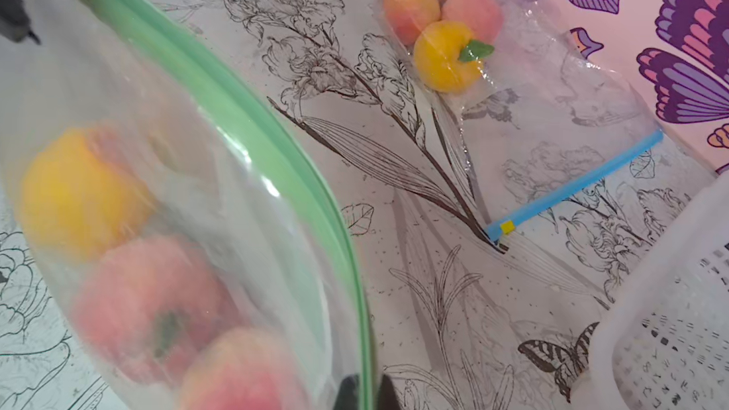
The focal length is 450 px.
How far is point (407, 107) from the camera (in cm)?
48.8
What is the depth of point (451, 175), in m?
0.452
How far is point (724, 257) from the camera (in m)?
0.405
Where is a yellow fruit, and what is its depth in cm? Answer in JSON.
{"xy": [448, 75], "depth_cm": 46.0}
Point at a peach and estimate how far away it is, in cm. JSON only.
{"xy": [412, 8], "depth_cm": 48.2}
